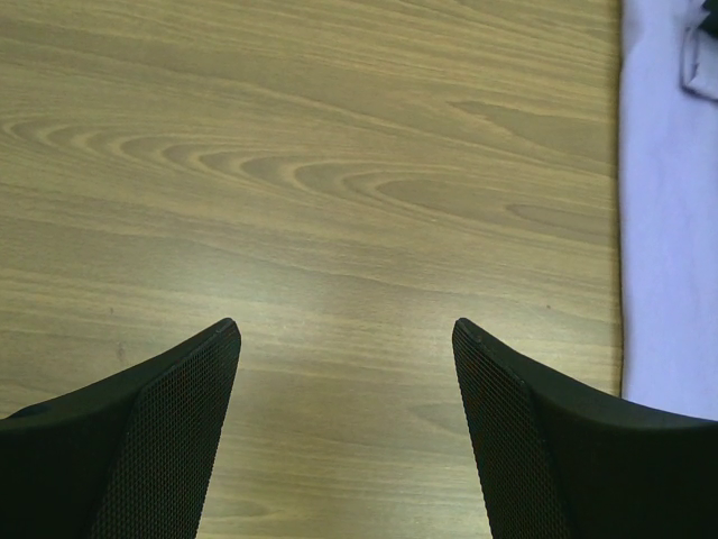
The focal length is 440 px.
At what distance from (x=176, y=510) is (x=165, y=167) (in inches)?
9.38

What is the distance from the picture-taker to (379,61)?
32.3cm

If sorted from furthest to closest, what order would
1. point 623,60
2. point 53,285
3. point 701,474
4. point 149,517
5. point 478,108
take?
point 623,60
point 478,108
point 53,285
point 149,517
point 701,474

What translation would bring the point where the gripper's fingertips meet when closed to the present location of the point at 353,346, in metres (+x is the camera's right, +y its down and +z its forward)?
(0.001, 0.027, 0.133)

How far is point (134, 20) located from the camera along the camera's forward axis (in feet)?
0.99

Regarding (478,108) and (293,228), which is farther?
(478,108)

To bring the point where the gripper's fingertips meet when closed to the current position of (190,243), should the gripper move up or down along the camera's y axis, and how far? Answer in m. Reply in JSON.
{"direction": "up", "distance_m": 0.039}

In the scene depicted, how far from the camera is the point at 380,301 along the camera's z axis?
0.952 feet

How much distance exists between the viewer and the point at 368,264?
293 mm

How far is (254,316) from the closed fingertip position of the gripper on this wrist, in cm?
14.2

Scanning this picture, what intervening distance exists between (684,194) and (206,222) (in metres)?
0.35

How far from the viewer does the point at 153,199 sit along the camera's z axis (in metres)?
0.28

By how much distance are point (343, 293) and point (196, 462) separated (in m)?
0.18

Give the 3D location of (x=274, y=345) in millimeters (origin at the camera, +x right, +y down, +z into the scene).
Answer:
(-55, 44, 275)

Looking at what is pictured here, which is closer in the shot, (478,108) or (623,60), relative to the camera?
(478,108)

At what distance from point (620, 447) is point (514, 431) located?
0.131 feet

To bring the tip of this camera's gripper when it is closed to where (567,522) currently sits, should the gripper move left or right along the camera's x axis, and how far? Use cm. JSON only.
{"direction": "right", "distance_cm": 4.0}

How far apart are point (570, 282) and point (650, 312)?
0.06 metres

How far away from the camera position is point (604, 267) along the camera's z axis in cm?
31.9

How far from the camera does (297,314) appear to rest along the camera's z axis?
0.921 ft

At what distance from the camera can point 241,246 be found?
28.3 cm

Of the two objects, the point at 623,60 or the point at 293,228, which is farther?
the point at 623,60

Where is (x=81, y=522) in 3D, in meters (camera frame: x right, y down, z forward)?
(-0.045, 0.040, 0.070)

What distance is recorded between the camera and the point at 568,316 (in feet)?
1.01

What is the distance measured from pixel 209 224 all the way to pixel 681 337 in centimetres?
34.0

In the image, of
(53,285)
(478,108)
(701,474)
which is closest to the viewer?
(701,474)

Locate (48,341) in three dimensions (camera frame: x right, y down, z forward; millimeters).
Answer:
(-185, 40, 257)
